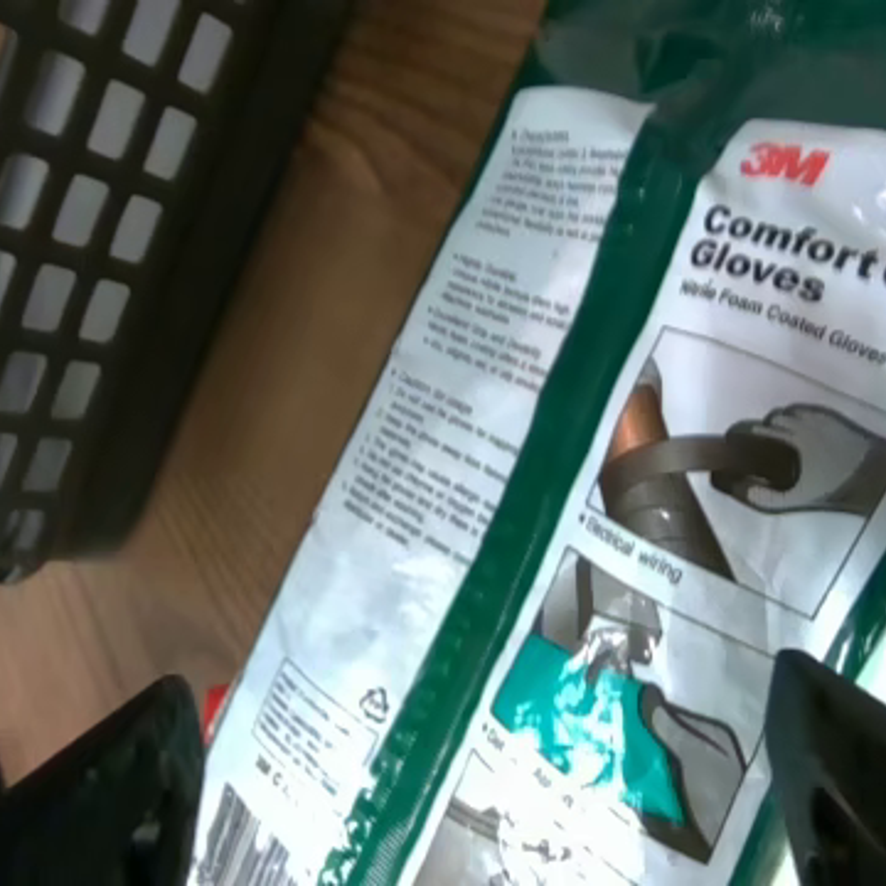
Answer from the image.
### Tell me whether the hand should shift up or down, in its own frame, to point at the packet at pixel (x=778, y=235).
Up

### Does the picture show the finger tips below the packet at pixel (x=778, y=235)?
Yes

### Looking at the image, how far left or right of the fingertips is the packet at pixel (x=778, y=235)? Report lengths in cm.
Right: 5.7 cm

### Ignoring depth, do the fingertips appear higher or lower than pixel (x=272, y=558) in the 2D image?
Lower

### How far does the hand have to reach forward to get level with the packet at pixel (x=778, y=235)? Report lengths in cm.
Approx. 7.4 cm

